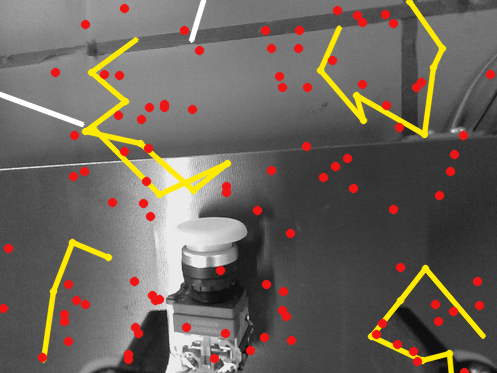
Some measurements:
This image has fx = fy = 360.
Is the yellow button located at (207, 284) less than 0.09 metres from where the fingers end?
Yes.
